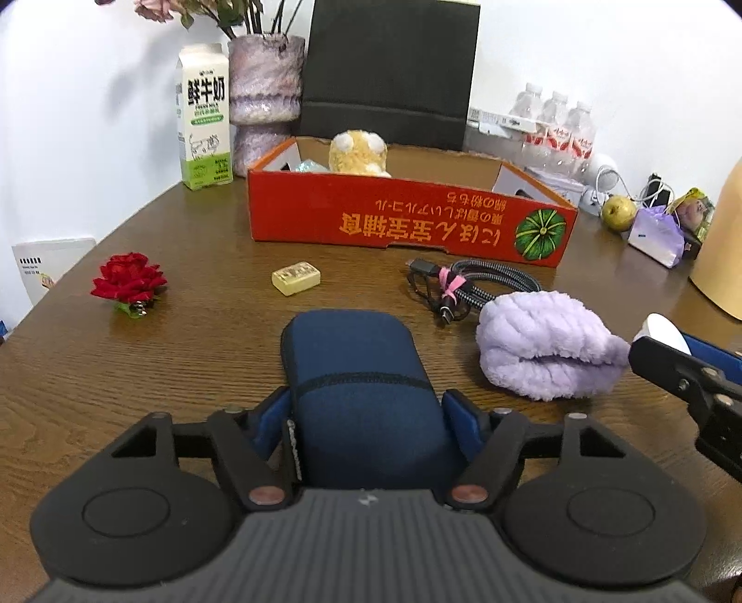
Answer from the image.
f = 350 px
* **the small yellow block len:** 3.6 cm
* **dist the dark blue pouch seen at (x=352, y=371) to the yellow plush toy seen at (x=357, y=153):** 25.1 cm
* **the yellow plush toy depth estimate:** 31.9 cm
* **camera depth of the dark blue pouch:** 14.4 cm
